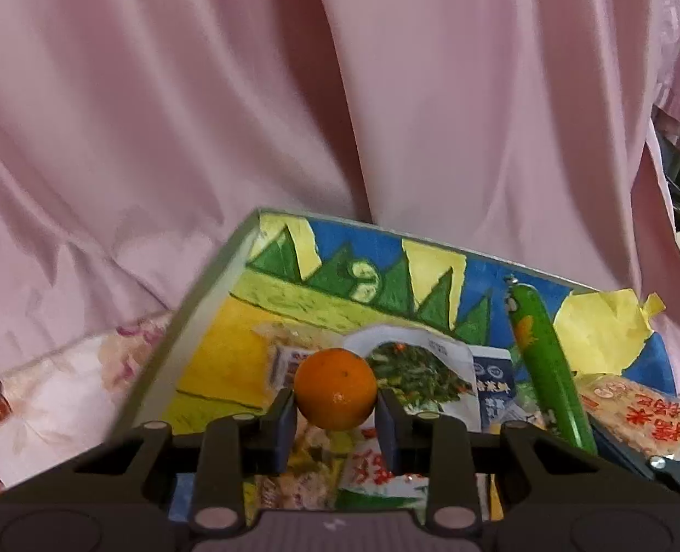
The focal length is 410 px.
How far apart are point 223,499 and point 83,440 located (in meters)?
0.186

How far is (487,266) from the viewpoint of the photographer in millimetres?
311

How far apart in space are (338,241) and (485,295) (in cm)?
12.5

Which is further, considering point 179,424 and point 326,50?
point 326,50

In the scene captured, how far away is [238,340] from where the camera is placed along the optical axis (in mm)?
260

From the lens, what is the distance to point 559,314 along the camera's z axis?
0.305 metres

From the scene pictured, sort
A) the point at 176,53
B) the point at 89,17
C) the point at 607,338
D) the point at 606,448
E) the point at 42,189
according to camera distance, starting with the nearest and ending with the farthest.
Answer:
the point at 606,448 < the point at 89,17 < the point at 176,53 < the point at 42,189 < the point at 607,338

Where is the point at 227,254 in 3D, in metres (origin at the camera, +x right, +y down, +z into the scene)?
(-0.081, -0.016, 0.286)

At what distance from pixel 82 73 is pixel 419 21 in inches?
8.41

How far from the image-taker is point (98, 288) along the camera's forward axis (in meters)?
0.269

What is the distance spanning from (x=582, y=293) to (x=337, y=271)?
0.208 metres

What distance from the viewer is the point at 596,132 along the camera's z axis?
10.22 inches

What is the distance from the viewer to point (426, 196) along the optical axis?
0.311 metres

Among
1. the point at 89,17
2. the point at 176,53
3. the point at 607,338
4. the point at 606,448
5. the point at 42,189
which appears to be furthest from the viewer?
the point at 607,338

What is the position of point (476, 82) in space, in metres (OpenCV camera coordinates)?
(0.097, -0.139, 0.255)

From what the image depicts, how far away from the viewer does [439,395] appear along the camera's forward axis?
21.5 cm

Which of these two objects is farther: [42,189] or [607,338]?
[607,338]

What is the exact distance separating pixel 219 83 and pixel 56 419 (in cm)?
24.2

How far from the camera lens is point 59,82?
18.9 centimetres

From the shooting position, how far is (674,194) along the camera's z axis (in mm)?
422

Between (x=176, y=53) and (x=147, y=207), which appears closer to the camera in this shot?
(x=176, y=53)

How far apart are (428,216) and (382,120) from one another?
0.318 feet

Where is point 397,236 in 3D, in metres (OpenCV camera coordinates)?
(0.045, -0.031, 0.316)
